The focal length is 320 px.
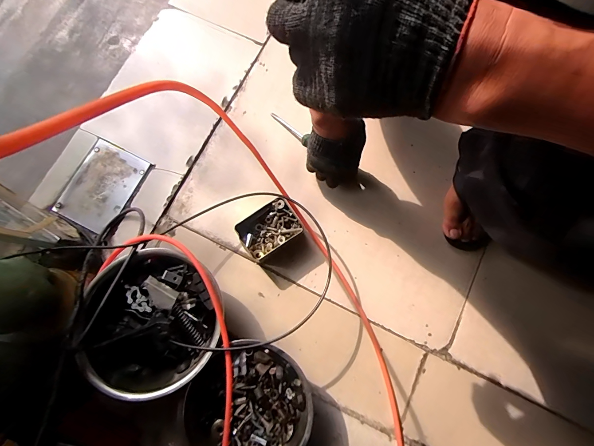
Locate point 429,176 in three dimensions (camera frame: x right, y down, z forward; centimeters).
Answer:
(26.9, -9.5, 64.0)

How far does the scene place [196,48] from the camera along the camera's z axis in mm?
805

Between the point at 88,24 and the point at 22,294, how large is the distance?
672mm

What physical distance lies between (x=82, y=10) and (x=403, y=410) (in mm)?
1127

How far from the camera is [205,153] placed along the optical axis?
663 mm

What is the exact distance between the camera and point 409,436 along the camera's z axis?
0.55 metres

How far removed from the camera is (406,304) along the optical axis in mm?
596

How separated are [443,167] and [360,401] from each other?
47.3cm

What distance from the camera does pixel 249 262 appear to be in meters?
0.62

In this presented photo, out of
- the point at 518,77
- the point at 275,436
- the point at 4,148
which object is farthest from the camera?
the point at 275,436

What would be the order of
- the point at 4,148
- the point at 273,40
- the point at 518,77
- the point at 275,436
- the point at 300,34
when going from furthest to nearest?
the point at 273,40 > the point at 275,436 > the point at 300,34 > the point at 518,77 > the point at 4,148

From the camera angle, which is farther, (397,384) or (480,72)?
(397,384)

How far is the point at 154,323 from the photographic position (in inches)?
20.37

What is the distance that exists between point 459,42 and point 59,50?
91.2cm

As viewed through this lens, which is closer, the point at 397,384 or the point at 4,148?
the point at 4,148

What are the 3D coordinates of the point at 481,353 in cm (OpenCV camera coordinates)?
(33.7, 23.9, 57.7)

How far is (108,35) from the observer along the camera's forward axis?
2.467ft

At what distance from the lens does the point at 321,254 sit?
0.62 m

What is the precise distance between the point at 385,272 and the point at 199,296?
0.35 meters

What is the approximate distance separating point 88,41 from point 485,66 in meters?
0.89

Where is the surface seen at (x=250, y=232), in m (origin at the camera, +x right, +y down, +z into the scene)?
(-0.089, 0.018, 0.604)

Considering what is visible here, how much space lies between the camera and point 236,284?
0.61 m

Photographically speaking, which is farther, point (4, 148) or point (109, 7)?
point (109, 7)
